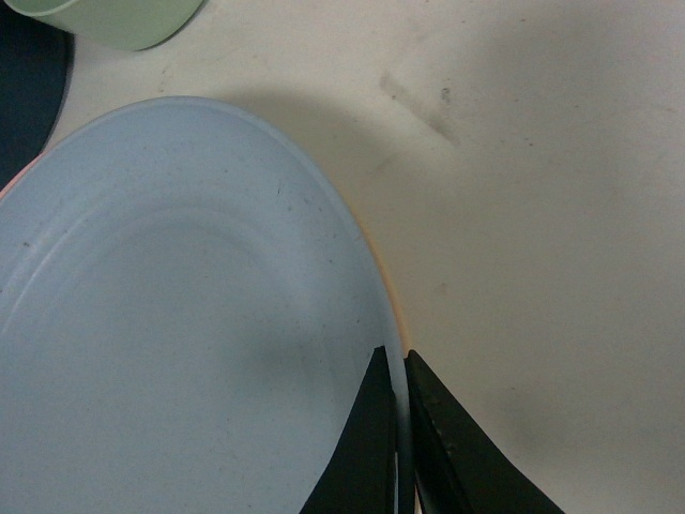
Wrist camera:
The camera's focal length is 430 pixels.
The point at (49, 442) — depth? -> roughly 16.6 centimeters
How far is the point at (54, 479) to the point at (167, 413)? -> roughly 5.8 centimeters
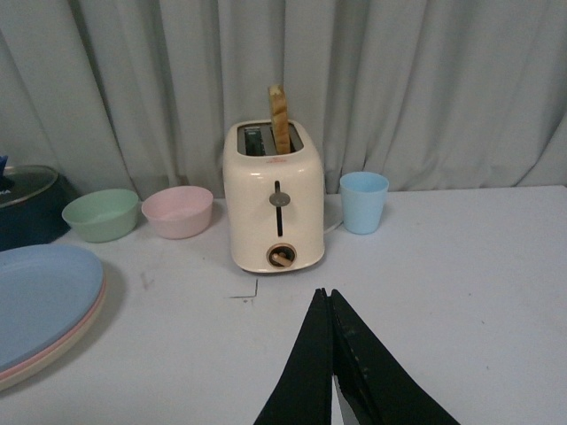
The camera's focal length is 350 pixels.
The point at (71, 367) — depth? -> roughly 38.0 centimeters
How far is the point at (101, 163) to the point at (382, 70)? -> roughly 50.4 centimeters
